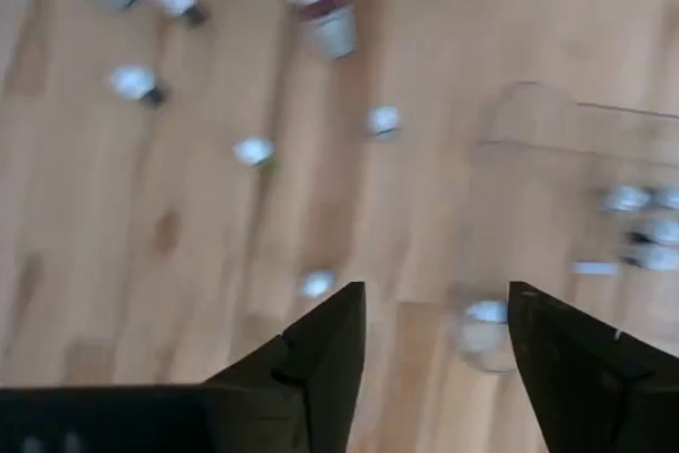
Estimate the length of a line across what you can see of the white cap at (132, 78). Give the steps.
Actual span: about 2.2 cm
Opposite edges: (132, 67), (132, 98)
Span in pixels = 98 - 67 = 31 px
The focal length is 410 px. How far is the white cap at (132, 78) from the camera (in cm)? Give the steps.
Distance = focal length * actual span / span in pixels = 410 * 2.2 / 31 = 29.1 cm
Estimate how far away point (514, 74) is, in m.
0.339
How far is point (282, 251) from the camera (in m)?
0.334
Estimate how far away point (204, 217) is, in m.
0.333
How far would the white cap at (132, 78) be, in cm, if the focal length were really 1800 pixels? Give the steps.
Distance = focal length * actual span / span in pixels = 1800 * 2.2 / 31 = 127.7 cm
